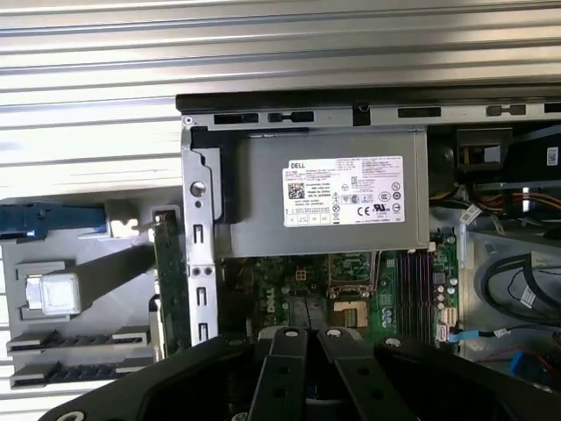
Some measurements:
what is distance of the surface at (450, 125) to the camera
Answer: ~218 millimetres
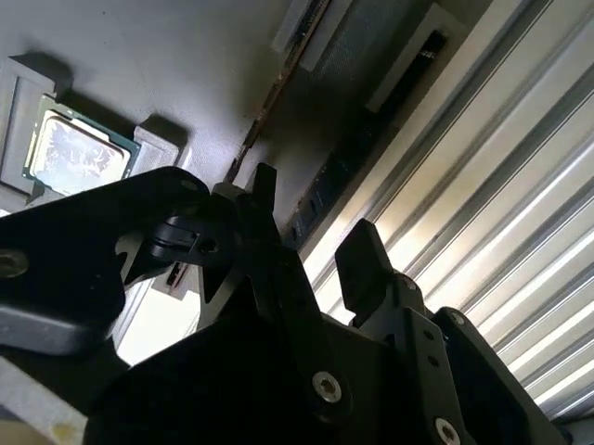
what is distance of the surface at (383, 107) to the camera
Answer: ~124 millimetres
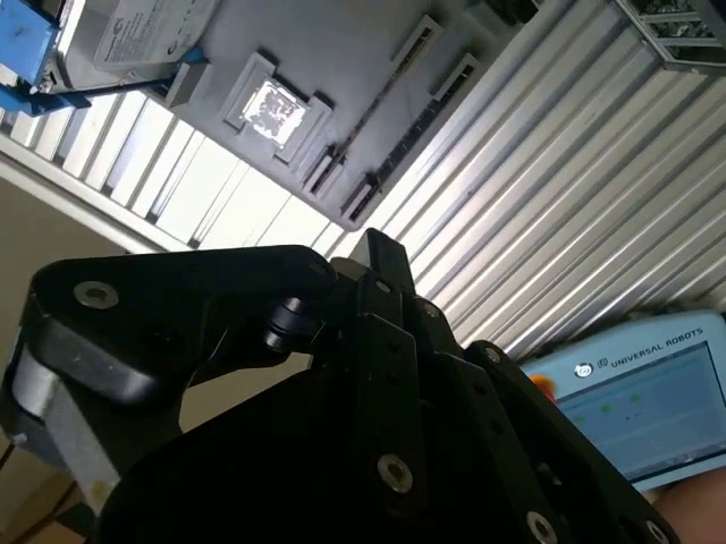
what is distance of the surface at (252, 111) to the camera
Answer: ~316 millimetres
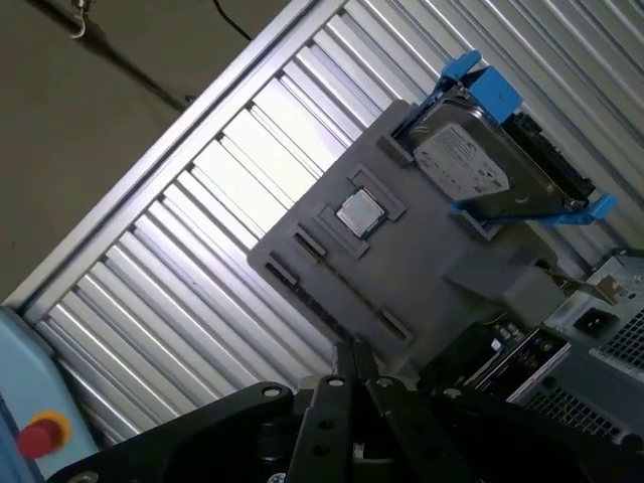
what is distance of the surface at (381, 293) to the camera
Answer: ~368 millimetres
